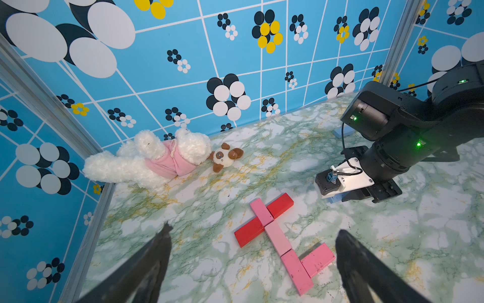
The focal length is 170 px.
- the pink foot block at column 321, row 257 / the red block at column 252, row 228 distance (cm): 14.1
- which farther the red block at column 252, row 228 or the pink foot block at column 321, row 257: red block
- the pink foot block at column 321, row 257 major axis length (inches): 2.4
